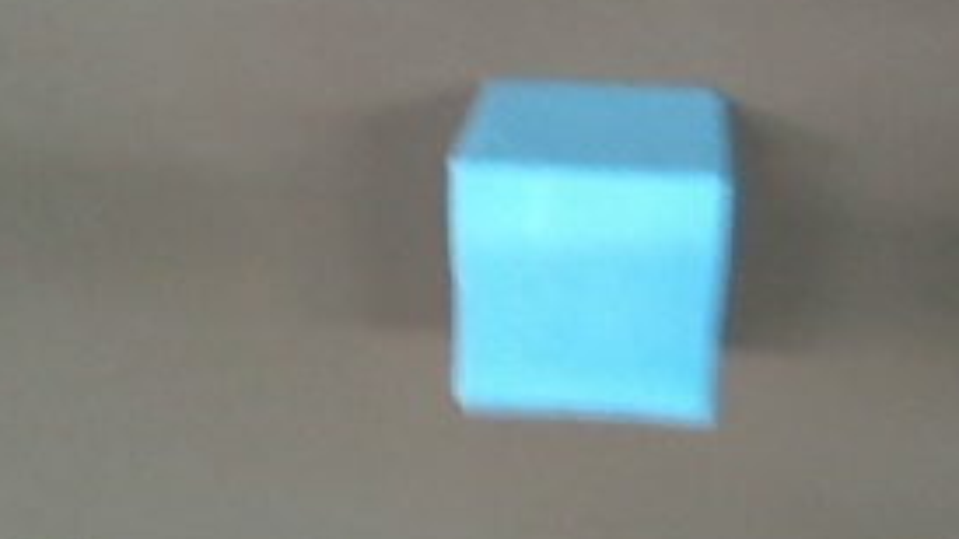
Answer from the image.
Prompt: Test: the blue block at (589, 211) width greater than 8.1 centimeters?
a. Yes
b. No
Response: b

Prompt: What is the distance between the camera and the blue block at (589, 211)?
a. 10.2 centimeters
b. 17.5 centimeters
c. 30.1 centimeters
Response: c

